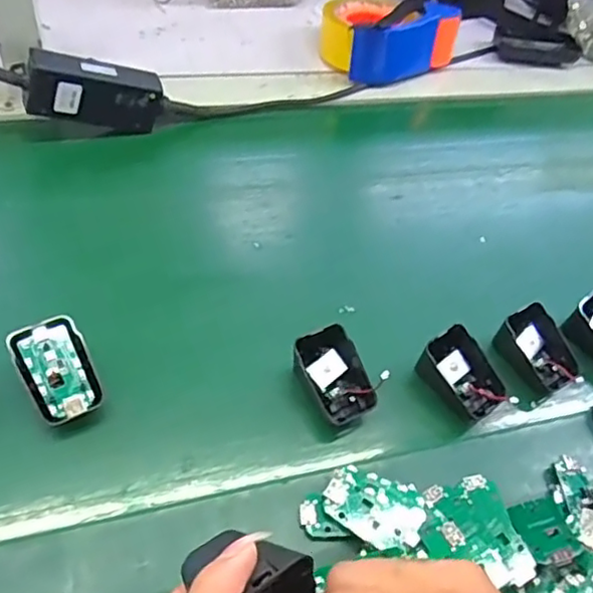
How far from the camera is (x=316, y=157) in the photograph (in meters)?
0.624

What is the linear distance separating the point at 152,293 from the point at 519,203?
0.370 m

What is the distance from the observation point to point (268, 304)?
1.858 feet

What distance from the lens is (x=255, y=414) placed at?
0.546 meters

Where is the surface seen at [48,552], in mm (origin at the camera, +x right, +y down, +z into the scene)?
(-148, 153, 372)

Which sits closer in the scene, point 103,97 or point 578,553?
point 578,553

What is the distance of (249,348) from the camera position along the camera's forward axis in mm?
559

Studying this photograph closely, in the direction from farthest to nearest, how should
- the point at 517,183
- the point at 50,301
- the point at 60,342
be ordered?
the point at 517,183
the point at 50,301
the point at 60,342

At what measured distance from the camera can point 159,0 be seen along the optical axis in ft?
2.519

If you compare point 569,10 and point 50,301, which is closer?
point 50,301

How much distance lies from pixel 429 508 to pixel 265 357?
0.209 metres

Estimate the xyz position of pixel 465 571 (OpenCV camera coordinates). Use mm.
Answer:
(63, 102, 227)

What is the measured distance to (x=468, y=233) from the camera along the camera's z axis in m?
0.598

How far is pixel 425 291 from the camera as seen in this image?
1.858 feet

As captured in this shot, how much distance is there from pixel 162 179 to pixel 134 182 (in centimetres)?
2.7

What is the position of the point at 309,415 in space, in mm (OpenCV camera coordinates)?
(10, 90, 469)

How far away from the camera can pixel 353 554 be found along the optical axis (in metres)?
0.394

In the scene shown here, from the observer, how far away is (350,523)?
1.283 ft

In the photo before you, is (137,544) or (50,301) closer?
(137,544)

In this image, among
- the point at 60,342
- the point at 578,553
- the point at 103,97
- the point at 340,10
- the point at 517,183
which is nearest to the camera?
the point at 578,553

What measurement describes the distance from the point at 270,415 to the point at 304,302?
0.105 m

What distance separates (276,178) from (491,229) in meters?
0.215

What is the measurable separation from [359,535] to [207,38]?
1.926 ft
